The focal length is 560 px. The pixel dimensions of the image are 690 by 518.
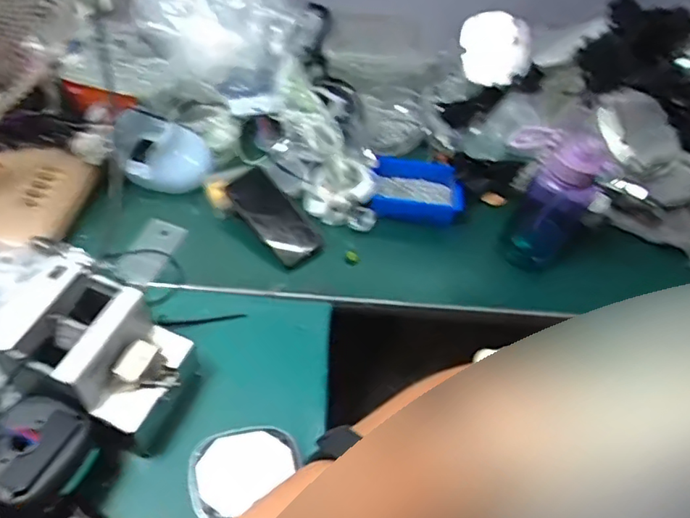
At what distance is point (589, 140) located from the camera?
75.9 centimetres

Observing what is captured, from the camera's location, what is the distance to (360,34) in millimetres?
1295

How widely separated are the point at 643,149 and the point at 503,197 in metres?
0.238

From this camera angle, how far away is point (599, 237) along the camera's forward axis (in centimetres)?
91.0

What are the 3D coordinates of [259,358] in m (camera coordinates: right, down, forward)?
(-0.114, 0.131, 0.737)

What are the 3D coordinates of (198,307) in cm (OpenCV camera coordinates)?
(-20.0, 6.6, 75.8)

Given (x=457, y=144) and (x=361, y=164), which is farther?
(x=457, y=144)

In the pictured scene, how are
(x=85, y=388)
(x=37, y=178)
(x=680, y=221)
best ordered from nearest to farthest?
(x=85, y=388), (x=37, y=178), (x=680, y=221)

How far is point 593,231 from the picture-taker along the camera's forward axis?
2.965 feet

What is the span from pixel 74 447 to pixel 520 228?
739 mm

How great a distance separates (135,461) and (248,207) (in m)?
0.400

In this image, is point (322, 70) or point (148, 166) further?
point (322, 70)

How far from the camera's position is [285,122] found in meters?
0.969

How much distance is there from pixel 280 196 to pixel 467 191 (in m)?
0.323

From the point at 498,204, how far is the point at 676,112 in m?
0.304

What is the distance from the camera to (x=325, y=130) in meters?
0.941

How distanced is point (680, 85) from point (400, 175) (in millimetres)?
462

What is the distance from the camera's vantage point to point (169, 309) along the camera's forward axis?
74.5 cm

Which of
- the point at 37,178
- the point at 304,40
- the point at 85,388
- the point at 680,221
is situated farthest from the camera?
the point at 304,40

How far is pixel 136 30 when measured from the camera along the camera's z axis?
1024mm

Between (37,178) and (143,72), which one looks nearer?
(37,178)

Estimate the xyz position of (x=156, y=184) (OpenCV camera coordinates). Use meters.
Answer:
(-0.300, -0.119, 0.877)

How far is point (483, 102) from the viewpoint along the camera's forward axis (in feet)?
3.566
